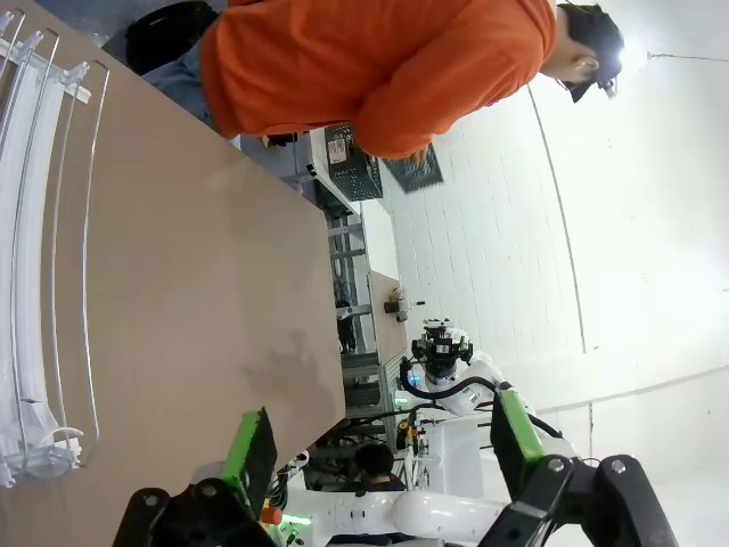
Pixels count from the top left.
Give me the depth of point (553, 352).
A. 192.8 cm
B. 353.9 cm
B.
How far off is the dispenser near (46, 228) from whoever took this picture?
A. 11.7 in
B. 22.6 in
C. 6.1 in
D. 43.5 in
A.
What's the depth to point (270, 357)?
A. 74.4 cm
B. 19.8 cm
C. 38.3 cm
A.
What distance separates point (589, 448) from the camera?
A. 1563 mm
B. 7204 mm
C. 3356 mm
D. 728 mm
C.
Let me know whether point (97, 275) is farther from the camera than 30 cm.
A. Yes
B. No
A.
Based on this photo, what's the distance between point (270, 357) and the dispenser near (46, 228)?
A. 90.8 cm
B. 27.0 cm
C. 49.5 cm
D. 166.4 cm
C.
